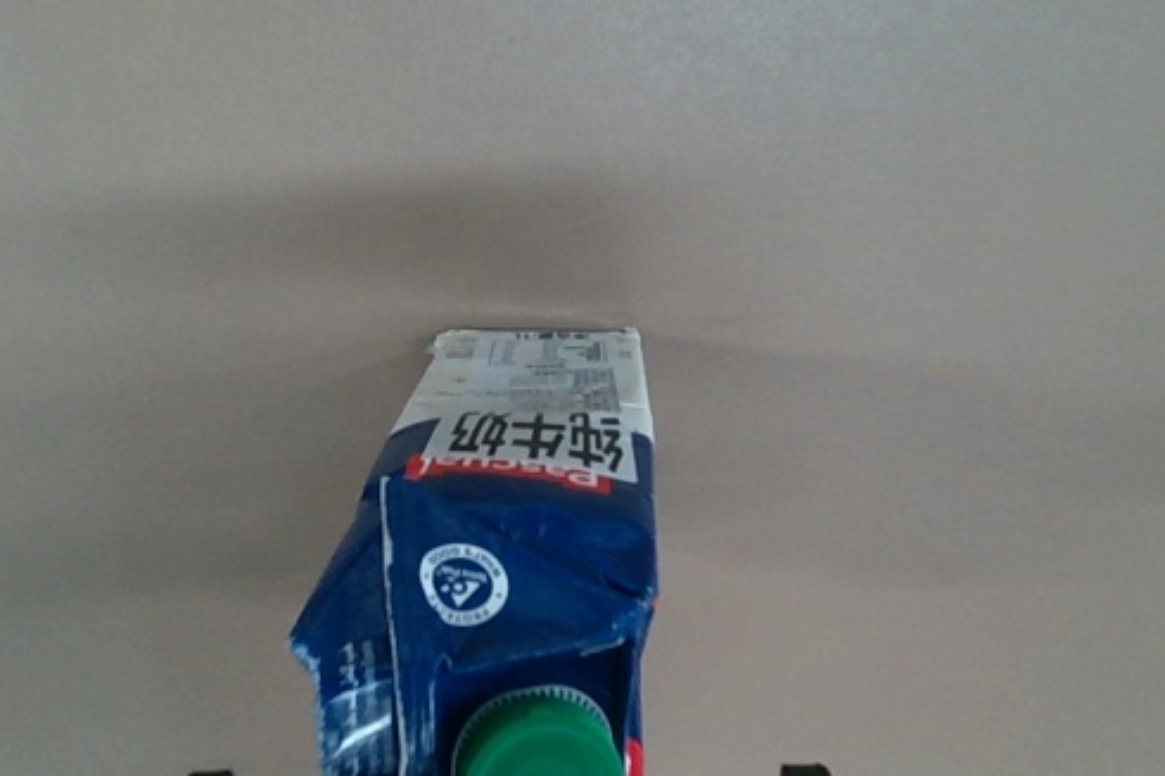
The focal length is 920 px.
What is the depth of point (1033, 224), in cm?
32.3
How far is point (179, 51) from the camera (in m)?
0.31
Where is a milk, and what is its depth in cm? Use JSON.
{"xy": [513, 589], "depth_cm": 17.5}
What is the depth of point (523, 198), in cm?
32.4
